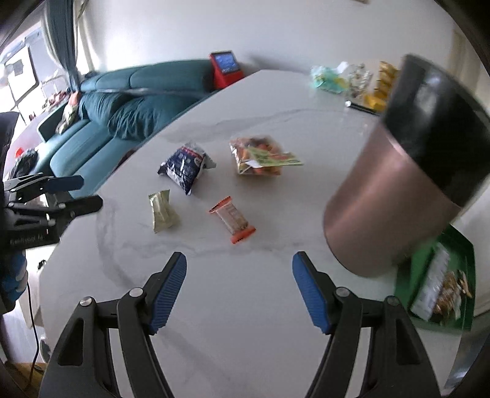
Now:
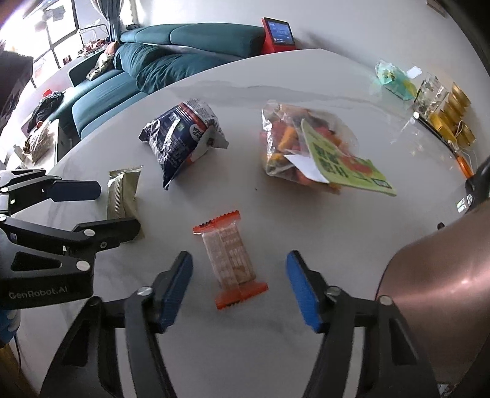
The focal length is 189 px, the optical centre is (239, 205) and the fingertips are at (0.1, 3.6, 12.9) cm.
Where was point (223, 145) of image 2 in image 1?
[213, 166]
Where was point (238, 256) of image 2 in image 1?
[236, 215]
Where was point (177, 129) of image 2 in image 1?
[186, 162]
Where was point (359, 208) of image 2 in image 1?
[298, 180]
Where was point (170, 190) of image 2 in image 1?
[190, 196]
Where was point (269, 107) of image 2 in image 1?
[232, 141]
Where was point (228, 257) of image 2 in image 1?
[231, 216]
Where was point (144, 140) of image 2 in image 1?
[161, 173]
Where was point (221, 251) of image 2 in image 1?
[227, 214]
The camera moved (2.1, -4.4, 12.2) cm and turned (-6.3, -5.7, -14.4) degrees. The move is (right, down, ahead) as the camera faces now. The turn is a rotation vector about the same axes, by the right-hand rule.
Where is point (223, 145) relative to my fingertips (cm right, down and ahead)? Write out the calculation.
Same point in image 1: (213, 166)
Lens distortion: small
Corrected for the turn = (213, 166) rotated by (6.3, 5.7, 14.4) degrees = (245, 141)
Shift in x = 245 − 223 = 22 px
Pixels from centre = 245 − 239 = 6 px
Depth = (focal length × move right − pixels from centre × move ahead) ÷ shift = (189 × 2.1 − 6 × 12.2) ÷ 22 = (396.9 − 73.2) ÷ 22 = 323.7 ÷ 22 = 14.7 cm
Right of the camera = (x − centre x) × depth ÷ focal length = (223 − 239) × 14.7 ÷ 189 = -1.2 cm
Down from the camera = (y − centre y) × depth ÷ focal length = (145 − 205) × 14.7 ÷ 189 = -4.7 cm
Offset = (right, down, depth) − fingertips = (-1.2, -4.7, 14.7) − (0.1, 3.6, 12.9) = (-1.3, -8.3, 1.8) cm
Between the fingers? no
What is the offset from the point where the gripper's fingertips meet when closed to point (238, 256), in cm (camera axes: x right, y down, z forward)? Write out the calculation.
Same point in image 1: (236, 215)
Lens distortion: small
Corrected for the turn = (236, 215) rotated by (6.3, 5.7, 14.4) degrees = (255, 196)
Shift in y = 196 − 256 = -60 px
Pixels from centre = 196 − 205 = -9 px
Depth = (focal length × move down − pixels from centre × move ahead) ÷ shift = (189 × (-4.4) − (-9) × 12.2) ÷ (-60) = (-831.6 − (-109.8)) ÷ (-60) = -721.8 ÷ (-60) = 12.0 cm
Right of the camera ≈ 0.0 cm
Down from the camera ≈ 3.4 cm
Offset = (right, down, depth) − fingertips = (0.0, 3.4, 12.0) − (0.1, 3.6, 12.9) = (-0.1, -0.2, -0.9) cm
Between the fingers? yes
